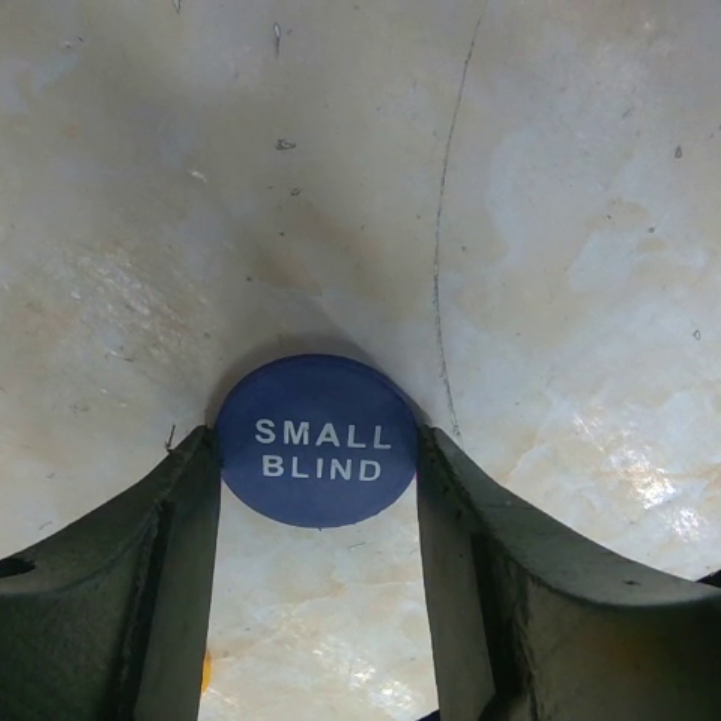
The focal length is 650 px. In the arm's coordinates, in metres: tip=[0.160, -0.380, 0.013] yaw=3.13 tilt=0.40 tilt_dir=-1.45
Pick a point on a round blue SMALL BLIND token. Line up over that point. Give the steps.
Round blue SMALL BLIND token: pixel (316, 421)
Where the gripper would land: (319, 444)
Gap right in the picture ≈ 0.000 m
Gap up in the picture ≈ 0.009 m
Picture right, in the arm's axes = (cos(yaw), sin(yaw)) = (cos(3.13), sin(3.13)) = (-1.000, 0.012)
Picture up, in the arm's axes = (-sin(yaw), cos(yaw)) = (-0.012, -1.000)
Move = gap right * picture right + gap up * picture up = 0.000 * (-1.000, 0.012) + 0.009 * (-0.012, -1.000) = (0.000, -0.009) m
New position = tip + move = (0.160, -0.380) + (0.000, -0.009) = (0.160, -0.389) m
Length of the move = sqrt(0.000^2 + (-0.009)^2) = 0.009 m
Lined up already (within 0.02 m)? 0.009 < 0.02, so yes
